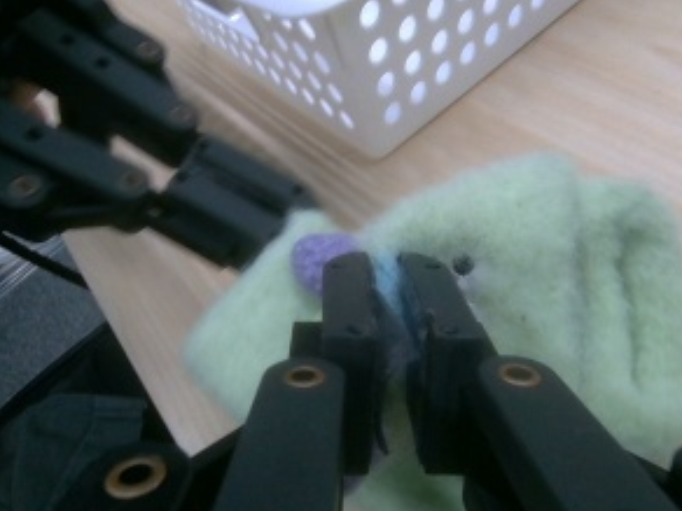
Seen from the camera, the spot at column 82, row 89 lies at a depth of one hundred thirty-six millimetres.
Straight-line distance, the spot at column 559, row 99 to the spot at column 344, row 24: one hundred ten millimetres.
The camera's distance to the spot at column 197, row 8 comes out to two hundred seventy-five millimetres.
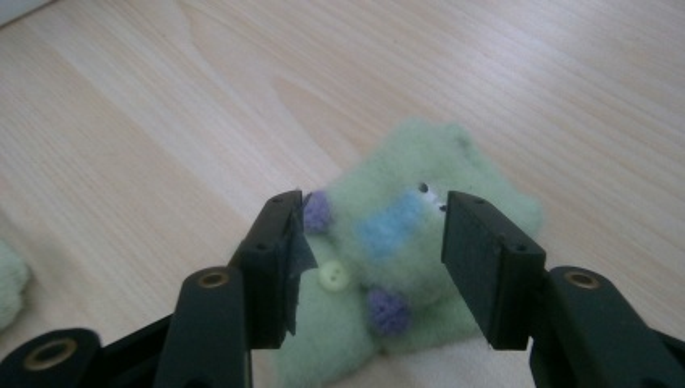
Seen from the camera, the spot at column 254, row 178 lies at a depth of one hundred fifty-eight millimetres.
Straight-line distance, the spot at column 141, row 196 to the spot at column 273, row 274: one hundred twelve millimetres.
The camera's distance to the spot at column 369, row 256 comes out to one hundred eighteen millimetres.
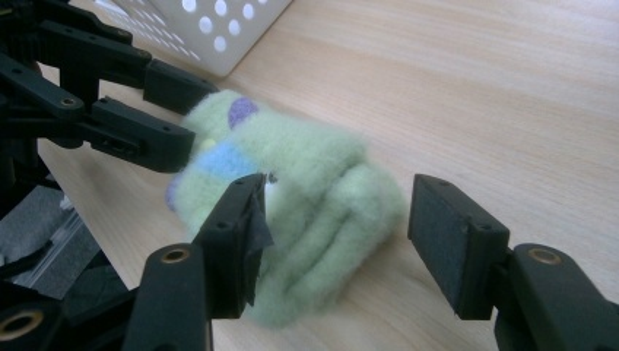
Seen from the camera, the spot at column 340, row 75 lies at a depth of one hundred eighty-eight millimetres.
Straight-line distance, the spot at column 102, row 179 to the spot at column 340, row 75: one hundred eighty-eight millimetres.
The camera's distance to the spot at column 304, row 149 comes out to one hundred twenty-two millimetres.
